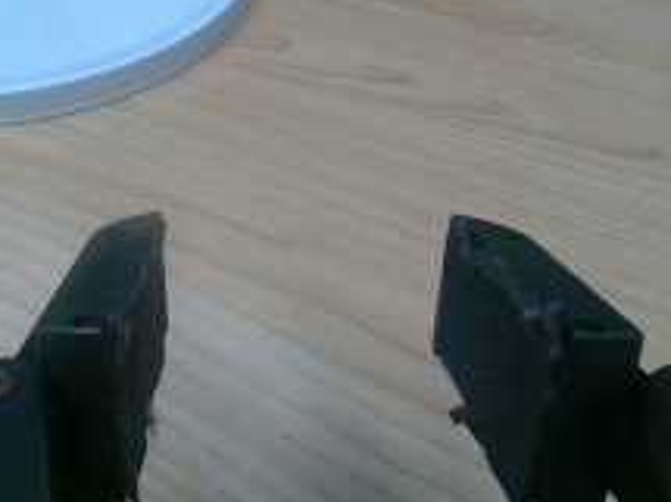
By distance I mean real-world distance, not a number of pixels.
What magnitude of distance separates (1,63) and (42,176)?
0.166ft

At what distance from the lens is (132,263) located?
86mm

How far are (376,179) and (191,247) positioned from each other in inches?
2.40

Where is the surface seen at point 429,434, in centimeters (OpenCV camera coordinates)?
(2.0, 4.0, 15.3)

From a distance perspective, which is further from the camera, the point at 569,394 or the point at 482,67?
the point at 482,67

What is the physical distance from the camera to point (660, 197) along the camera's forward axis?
216 millimetres

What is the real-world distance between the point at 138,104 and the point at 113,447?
169 millimetres

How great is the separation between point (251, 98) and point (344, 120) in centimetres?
3.3

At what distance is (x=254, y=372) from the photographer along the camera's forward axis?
15.8cm

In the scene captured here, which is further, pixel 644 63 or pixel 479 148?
pixel 644 63

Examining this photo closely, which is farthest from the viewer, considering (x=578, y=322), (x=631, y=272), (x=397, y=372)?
(x=631, y=272)

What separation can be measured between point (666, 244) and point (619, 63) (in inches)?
3.69

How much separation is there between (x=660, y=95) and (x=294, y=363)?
6.83 inches

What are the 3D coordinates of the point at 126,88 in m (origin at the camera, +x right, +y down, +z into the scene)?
(-0.071, -0.055, 0.221)

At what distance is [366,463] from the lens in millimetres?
147

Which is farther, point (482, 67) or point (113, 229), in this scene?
point (482, 67)

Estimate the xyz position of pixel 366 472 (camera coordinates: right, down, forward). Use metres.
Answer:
(0.006, 0.047, 0.145)

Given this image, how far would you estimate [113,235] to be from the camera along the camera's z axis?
0.093 m

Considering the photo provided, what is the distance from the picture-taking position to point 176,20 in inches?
9.41

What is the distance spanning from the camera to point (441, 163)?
216 mm

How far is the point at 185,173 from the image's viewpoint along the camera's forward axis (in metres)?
0.200

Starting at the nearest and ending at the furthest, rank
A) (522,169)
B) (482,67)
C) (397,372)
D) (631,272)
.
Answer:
(397,372)
(631,272)
(522,169)
(482,67)

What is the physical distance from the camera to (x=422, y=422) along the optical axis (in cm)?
15.5
